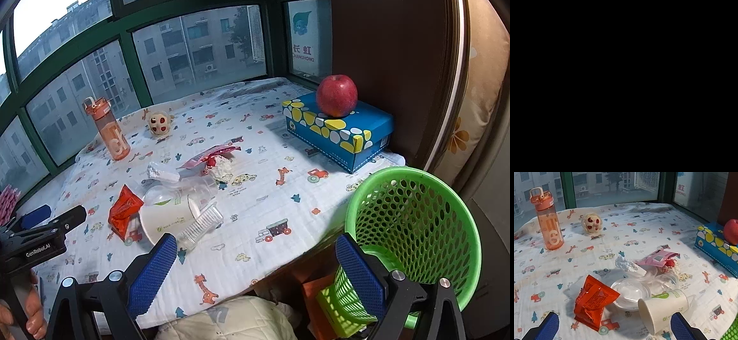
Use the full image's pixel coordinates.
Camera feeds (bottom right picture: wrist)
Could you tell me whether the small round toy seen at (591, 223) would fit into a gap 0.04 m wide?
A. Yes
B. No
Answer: B.
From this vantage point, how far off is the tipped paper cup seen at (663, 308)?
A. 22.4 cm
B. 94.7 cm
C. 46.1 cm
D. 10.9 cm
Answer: A.
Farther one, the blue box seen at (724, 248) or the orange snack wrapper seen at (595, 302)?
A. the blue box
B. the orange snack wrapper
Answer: A.
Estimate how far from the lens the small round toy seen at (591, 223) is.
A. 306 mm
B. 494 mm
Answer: B.
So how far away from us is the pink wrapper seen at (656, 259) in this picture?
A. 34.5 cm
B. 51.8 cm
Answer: A.
